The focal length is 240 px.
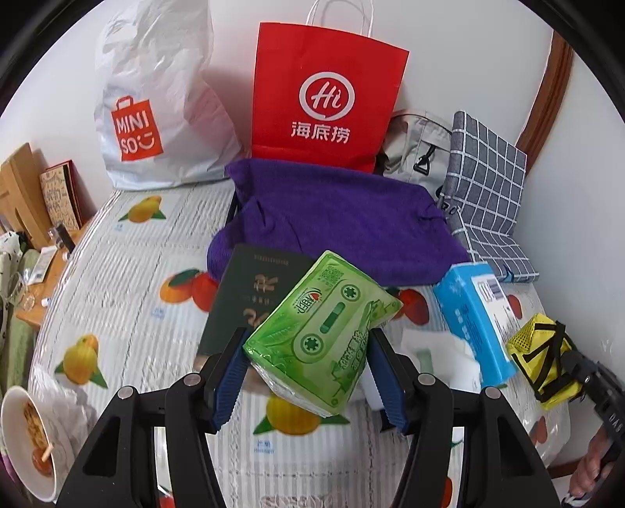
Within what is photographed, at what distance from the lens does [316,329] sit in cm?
10.5

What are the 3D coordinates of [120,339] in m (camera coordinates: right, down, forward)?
(-0.202, 0.073, 0.192)

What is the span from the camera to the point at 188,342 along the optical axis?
212 mm

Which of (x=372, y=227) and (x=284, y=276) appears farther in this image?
(x=372, y=227)

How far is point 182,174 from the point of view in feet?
1.03

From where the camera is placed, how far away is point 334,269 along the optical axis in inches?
4.95

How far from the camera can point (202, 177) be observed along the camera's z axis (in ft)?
1.11

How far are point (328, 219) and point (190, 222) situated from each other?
0.20 meters

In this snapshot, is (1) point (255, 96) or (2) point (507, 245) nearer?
(1) point (255, 96)

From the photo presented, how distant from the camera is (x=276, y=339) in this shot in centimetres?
10.2

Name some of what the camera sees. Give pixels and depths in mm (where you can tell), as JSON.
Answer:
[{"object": "dark green booklet", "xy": [250, 297], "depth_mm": 184}, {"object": "wooden side table", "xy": [54, 279]}]

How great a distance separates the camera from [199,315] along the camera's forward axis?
230 millimetres

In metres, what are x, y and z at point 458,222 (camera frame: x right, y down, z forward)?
(0.258, -0.085, 0.350)

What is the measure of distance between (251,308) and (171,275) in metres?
0.14

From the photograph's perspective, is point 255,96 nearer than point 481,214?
Yes

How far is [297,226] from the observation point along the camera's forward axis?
322 mm

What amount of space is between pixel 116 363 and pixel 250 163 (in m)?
0.34

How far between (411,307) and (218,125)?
0.38m
